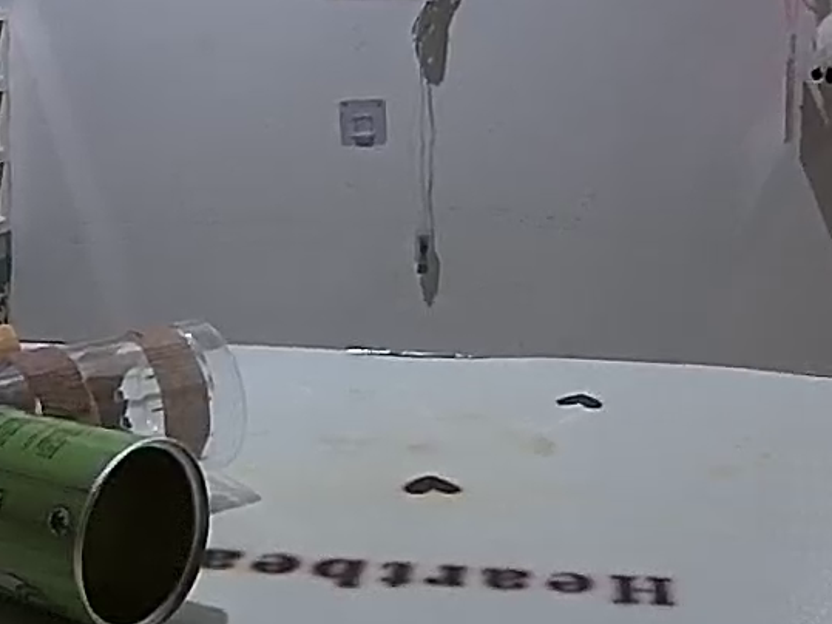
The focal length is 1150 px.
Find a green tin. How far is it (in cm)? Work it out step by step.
Location: (74, 521)
Endpoints: (46, 609), (89, 426)
Span in pixels = sqrt((89 - 46)**2 + (609 - 426)**2) = 188 px
True span ~ 6.6 cm
Distance = focal length * true span / span in pixels = 1150 * 6.6 / 188 = 40.4 cm
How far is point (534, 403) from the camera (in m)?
0.684
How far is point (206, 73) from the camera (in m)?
1.345
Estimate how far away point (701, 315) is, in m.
1.334
